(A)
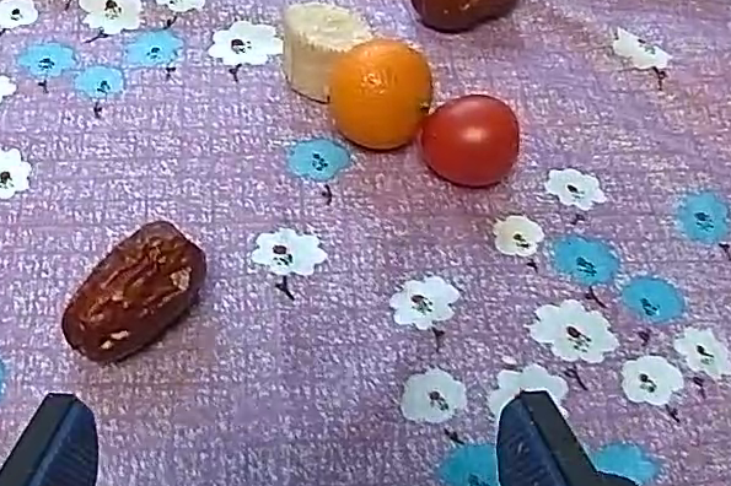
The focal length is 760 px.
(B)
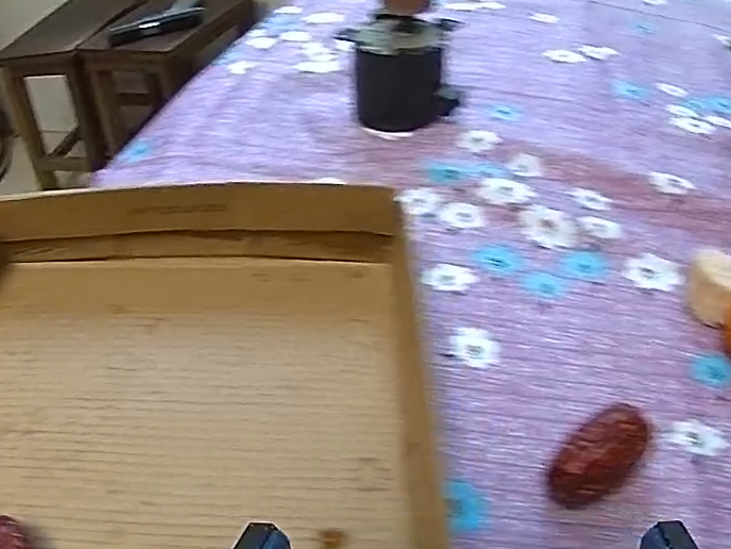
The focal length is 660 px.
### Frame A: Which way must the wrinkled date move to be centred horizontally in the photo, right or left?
Right

